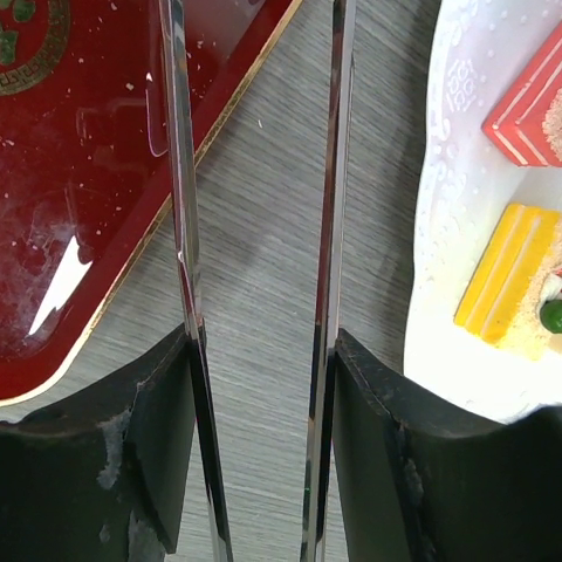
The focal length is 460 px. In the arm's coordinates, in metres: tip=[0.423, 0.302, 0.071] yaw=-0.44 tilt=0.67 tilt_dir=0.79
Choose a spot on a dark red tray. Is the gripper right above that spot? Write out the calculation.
Dark red tray: at (33, 176)
Where the gripper would land: (233, 294)
Error right in the image ~ -0.072 m
Error up in the image ~ 0.050 m
Image right, in the arm's axes = (cos(yaw), sin(yaw)) = (cos(-0.44), sin(-0.44)) = (0.905, -0.426)
Image up, in the arm's axes = (-sin(yaw), cos(yaw)) = (0.426, 0.905)
Move = error right * image right + error up * image up = -0.072 * (0.905, -0.426) + 0.050 * (0.426, 0.905) = (-0.044, 0.076) m
Goal = tip + move = (0.423, 0.302) + (-0.044, 0.076) = (0.379, 0.378) m
Length of the move = sqrt((-0.044)**2 + 0.076**2) = 0.088 m
Lined up (within 0.02 m)? 0.088 >= 0.02, so no
